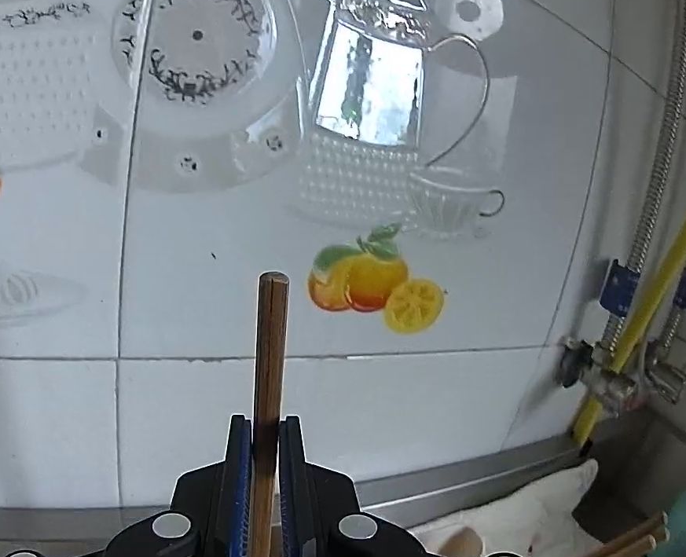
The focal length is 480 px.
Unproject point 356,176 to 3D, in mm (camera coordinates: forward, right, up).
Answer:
(253, 8, 54)

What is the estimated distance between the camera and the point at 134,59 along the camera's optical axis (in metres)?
0.183

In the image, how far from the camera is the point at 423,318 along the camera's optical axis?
31.0 cm

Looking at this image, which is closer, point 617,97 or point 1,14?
point 1,14

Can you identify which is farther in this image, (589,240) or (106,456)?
(589,240)

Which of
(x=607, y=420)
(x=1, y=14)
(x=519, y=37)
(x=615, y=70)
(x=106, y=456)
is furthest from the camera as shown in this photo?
(x=607, y=420)

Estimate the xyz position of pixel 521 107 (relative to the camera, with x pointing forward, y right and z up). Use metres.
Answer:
(0.291, 0.120, 0.112)

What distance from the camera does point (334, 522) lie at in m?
0.079

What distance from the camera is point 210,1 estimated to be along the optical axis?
18.9 cm

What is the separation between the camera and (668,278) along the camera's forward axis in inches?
15.39

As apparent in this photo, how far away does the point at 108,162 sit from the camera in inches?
7.63

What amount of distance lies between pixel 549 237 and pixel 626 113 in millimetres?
142

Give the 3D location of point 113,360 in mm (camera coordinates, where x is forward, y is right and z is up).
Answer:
(225, -117, -41)

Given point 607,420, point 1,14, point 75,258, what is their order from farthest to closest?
1. point 607,420
2. point 75,258
3. point 1,14

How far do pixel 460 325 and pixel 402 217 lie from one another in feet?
0.319

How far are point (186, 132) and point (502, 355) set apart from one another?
280mm

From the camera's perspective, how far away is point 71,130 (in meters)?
0.181

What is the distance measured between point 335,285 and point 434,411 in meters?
0.143

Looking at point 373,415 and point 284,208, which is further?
point 373,415

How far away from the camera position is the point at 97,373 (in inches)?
8.78

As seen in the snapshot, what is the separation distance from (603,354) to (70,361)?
40.5 cm

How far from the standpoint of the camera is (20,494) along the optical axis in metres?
0.221

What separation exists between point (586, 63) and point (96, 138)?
33.4 cm
